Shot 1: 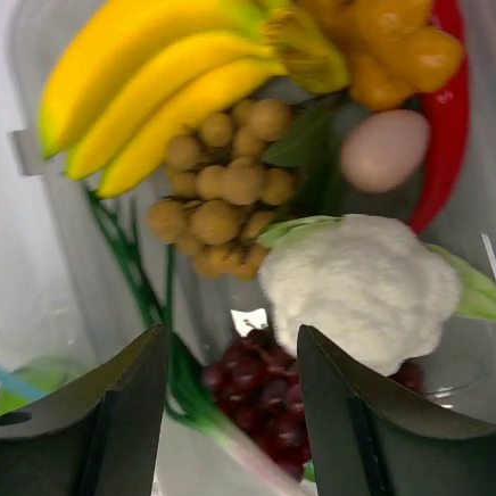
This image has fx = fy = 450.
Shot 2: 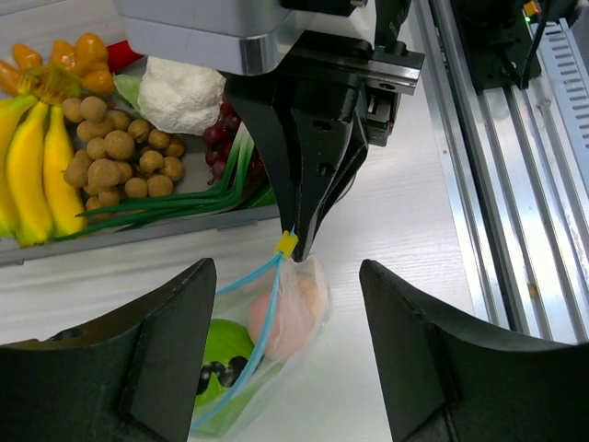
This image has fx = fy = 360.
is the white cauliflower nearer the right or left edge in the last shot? left
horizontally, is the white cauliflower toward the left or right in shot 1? right
